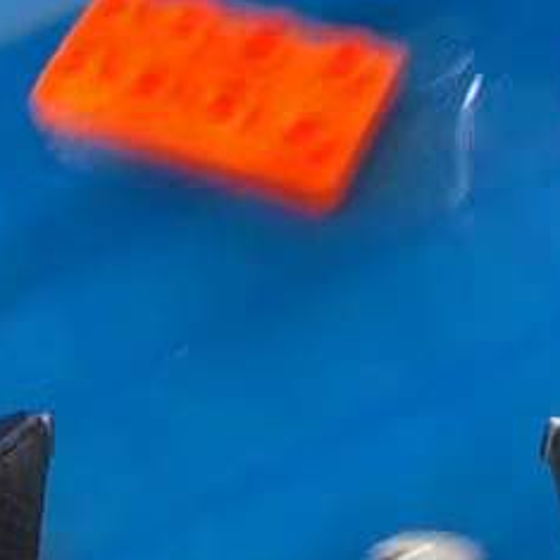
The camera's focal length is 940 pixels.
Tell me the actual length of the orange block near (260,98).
63 millimetres.
